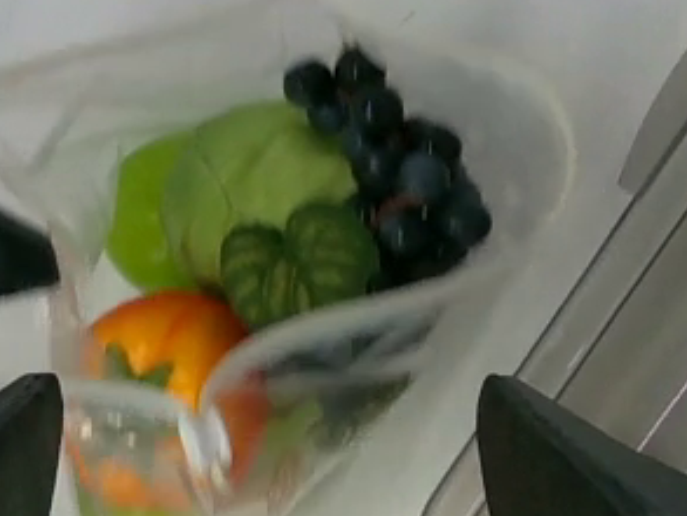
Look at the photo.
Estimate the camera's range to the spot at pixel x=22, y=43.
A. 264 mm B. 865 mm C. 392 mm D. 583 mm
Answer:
D. 583 mm
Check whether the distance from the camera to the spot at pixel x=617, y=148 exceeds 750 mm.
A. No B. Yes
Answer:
A. No
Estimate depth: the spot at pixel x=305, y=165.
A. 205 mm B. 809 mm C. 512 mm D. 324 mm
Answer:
D. 324 mm
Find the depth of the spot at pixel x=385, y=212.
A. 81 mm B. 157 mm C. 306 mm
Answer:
C. 306 mm
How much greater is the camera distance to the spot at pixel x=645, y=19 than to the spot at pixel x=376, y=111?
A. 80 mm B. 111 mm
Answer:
B. 111 mm
